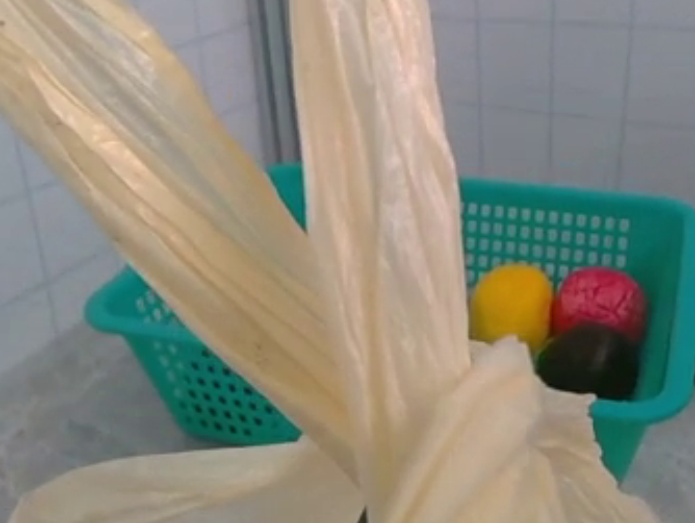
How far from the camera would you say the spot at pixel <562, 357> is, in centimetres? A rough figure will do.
52 centimetres
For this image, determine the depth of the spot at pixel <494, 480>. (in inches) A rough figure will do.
3 inches
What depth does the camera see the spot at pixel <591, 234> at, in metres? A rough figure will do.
0.60 metres
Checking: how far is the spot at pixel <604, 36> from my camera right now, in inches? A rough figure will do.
27 inches
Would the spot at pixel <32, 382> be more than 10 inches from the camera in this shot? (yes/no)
yes
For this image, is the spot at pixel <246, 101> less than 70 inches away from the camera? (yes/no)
yes
